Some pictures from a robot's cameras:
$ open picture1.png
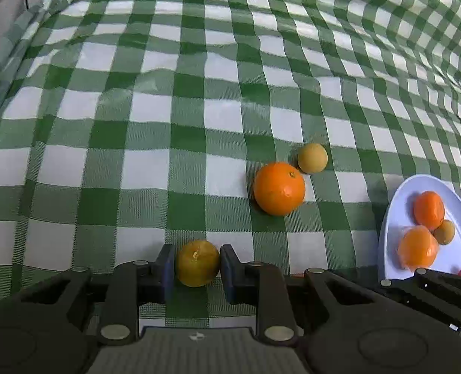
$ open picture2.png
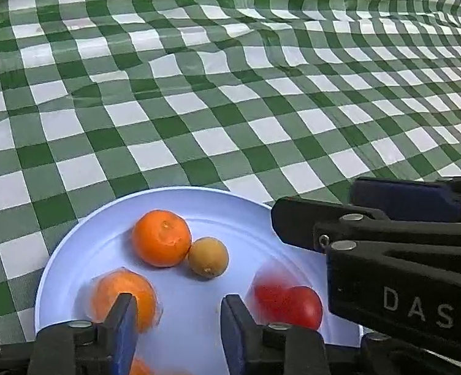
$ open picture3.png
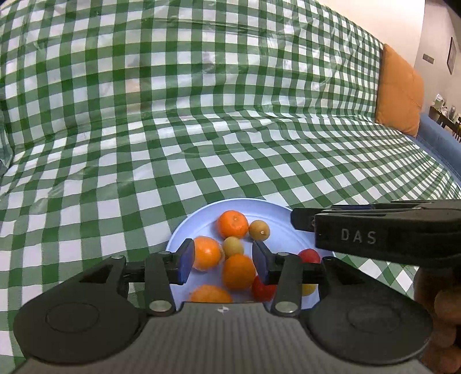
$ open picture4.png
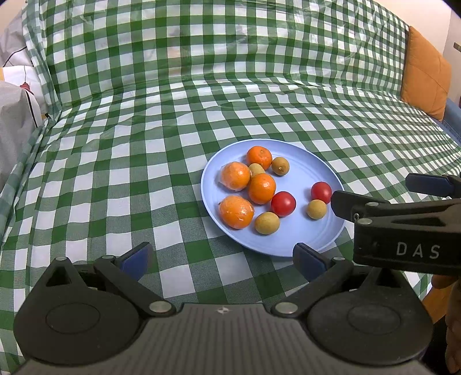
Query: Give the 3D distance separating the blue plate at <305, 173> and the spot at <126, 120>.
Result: Close to 34.1cm.
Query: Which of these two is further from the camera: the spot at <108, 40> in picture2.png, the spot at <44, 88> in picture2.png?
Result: My answer is the spot at <108, 40> in picture2.png.
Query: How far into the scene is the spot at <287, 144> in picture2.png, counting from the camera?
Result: 42.3cm or so.
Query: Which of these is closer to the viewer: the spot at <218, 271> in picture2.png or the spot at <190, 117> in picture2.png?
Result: The spot at <218, 271> in picture2.png is closer.
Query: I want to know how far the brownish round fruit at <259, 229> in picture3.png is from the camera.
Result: Maybe 24.7cm.
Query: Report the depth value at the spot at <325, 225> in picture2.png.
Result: Close to 16.0cm.
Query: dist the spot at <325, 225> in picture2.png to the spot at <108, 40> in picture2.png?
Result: 38.6cm
